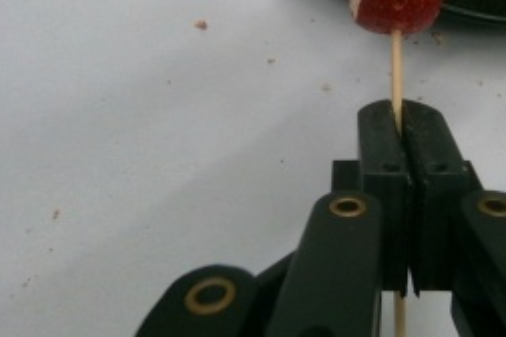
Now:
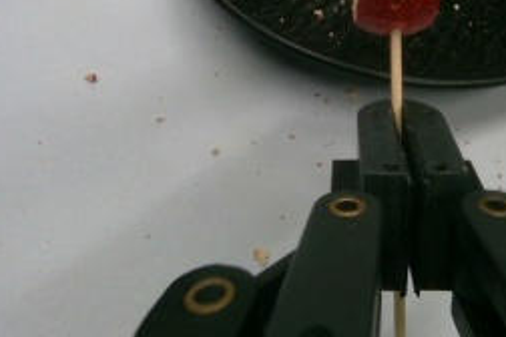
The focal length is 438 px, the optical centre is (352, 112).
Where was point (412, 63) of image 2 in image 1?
[497, 5]
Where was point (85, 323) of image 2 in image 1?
[244, 232]
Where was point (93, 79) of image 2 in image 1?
[203, 25]
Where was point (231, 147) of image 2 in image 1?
[339, 84]
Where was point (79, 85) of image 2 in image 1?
[192, 31]
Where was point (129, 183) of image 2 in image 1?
[255, 116]
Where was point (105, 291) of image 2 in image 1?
[255, 206]
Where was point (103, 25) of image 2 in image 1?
out of view
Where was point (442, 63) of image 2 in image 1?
out of view
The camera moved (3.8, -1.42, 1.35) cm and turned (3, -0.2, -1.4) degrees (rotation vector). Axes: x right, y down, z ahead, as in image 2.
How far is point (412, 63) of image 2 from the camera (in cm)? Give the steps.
Match in image 1: (497, 5)
Lens distortion: small
Corrected for the turn = (497, 5) rotated by (-3, 0.2, 1.4) degrees = (499, 32)
Disparity in x = 499 − 412 = 87 px
Pixels from centre = 499 − 352 = 147 px
Depth = (focal length × move right − pixels from centre × move ahead) / disparity = (438 × 3.8 − 147 × 1.35) / 87 = (1664.4 − 198.45) / 87 = 1465.95 / 87 = 16.9 cm
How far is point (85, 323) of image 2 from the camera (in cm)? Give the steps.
Match in image 1: (244, 232)
Lens distortion: small
Corrected for the turn = (244, 232) rotated by (-3, 0.2, 1.4) degrees = (241, 254)
Disparity in x = 241 − 85 = 156 px
Pixels from centre = 241 − 352 = -111 px
Depth = (focal length × move right − pixels from centre × move ahead) / disparity = (438 × 3.8 − (-111) × 1.35) / 156 = (1664.4 − (-149.85)) / 156 = 1814.25 / 156 = 11.6 cm
